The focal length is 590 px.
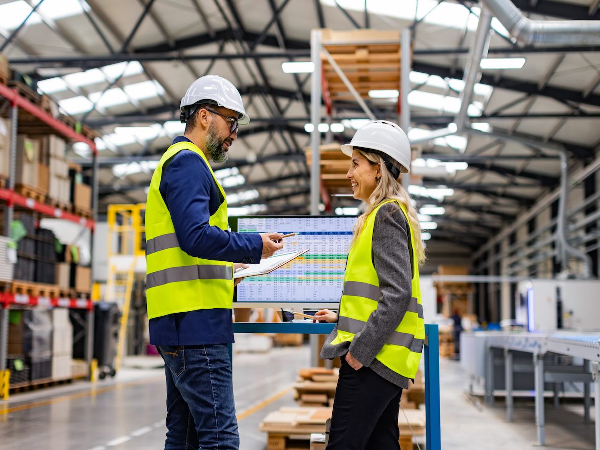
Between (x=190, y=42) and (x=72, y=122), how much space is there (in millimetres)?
6317

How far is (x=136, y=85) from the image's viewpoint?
17154 mm

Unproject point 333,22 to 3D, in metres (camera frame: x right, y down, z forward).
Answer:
(0.79, -4.71, 13.68)

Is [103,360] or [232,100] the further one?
[103,360]

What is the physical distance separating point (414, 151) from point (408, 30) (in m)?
1.60

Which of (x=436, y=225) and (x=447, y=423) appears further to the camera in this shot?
(x=436, y=225)

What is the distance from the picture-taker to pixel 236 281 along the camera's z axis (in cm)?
330

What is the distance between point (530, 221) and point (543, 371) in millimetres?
22221

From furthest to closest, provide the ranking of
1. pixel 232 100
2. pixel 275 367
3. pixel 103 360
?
pixel 275 367
pixel 103 360
pixel 232 100

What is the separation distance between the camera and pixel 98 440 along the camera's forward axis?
5.34 metres

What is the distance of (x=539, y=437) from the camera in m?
5.59

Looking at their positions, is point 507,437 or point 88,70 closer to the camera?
point 507,437

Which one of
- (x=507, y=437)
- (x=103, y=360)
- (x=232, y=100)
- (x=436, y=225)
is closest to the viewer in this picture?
(x=232, y=100)

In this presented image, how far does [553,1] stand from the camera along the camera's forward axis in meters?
11.2

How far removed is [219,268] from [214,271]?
0.03m

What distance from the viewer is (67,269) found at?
9634mm

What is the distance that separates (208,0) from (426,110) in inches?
289

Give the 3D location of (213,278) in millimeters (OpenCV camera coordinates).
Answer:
(-348, 218, 2383)

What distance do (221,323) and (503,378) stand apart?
736cm

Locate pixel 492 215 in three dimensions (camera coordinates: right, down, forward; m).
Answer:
(10.28, -0.52, 31.59)

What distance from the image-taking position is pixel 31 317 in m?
8.73

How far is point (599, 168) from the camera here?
670 inches

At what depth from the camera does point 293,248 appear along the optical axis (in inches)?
144
